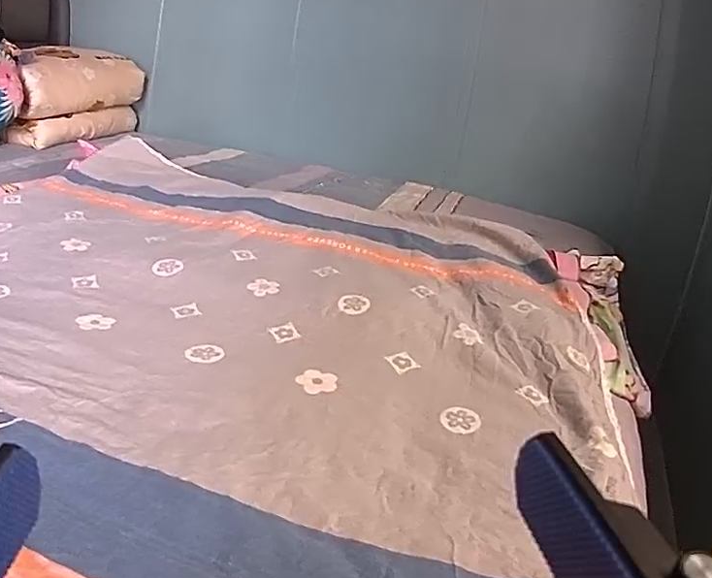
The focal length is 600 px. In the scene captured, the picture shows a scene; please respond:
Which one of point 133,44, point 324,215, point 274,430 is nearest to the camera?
point 274,430

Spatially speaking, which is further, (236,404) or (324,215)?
(324,215)

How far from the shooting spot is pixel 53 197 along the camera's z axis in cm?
102.2

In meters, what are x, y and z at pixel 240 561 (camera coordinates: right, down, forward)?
(-0.075, 0.188, 0.376)

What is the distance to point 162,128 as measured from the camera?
2.226 metres

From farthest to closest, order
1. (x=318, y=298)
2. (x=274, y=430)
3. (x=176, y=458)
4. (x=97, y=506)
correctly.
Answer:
(x=318, y=298) → (x=274, y=430) → (x=176, y=458) → (x=97, y=506)

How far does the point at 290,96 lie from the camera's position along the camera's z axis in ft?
6.629

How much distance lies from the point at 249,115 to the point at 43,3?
113.1 cm

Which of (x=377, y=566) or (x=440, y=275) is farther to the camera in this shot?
(x=440, y=275)

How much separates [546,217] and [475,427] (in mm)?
1385

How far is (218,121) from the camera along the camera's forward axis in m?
2.137

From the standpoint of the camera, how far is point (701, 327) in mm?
1492

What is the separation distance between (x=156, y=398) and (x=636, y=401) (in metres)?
0.616

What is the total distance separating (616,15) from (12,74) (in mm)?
1848

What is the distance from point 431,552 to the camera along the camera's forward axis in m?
0.416

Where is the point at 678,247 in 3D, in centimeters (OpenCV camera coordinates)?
(104.5, -12.6, 172.0)

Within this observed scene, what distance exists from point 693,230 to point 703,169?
0.643 feet

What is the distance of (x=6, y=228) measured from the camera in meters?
0.868

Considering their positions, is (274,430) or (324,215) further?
(324,215)

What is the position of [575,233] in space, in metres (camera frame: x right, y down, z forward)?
(0.676, -0.166, 1.738)

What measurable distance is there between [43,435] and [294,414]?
243 mm

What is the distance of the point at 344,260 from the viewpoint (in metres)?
0.965

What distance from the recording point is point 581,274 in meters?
1.129
